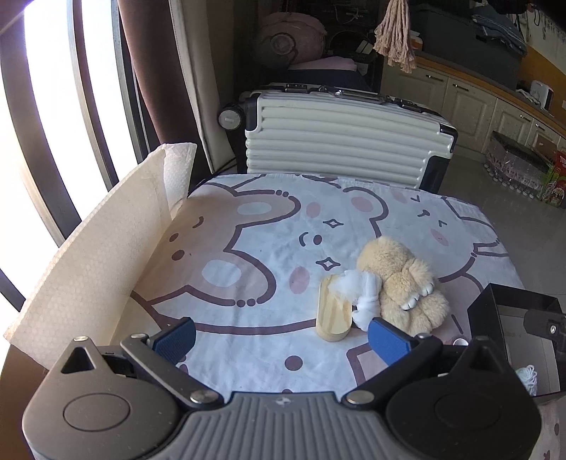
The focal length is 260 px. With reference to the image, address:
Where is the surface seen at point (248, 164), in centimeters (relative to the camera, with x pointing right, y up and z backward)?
(-7.7, 21.8, -58.1)

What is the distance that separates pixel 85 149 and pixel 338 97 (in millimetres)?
519

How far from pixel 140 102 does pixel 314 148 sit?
0.399 metres

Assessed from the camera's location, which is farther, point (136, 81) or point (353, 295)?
point (136, 81)

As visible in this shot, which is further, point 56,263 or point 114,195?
point 114,195

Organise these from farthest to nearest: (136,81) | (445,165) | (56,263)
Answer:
(445,165) → (136,81) → (56,263)

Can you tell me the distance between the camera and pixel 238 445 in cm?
4.5

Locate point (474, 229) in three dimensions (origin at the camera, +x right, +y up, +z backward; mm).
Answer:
(437, 67, -483)

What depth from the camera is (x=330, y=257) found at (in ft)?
1.370

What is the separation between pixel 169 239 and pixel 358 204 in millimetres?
377

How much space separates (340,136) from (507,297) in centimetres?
44.4

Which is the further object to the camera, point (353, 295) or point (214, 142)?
point (214, 142)

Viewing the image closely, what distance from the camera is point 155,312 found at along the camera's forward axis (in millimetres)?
352

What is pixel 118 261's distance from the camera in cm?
32.7

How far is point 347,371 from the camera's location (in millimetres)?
292

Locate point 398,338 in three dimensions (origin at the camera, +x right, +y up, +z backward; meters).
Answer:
(0.051, -0.035, -0.104)

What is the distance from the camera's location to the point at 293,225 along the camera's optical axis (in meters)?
0.473

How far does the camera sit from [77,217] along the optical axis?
333mm

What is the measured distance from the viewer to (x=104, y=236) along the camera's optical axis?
29.4 cm

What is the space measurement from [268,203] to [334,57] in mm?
530

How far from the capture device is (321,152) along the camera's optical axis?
538 millimetres

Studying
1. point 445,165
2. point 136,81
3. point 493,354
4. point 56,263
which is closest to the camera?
point 493,354

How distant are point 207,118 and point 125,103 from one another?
0.197 metres
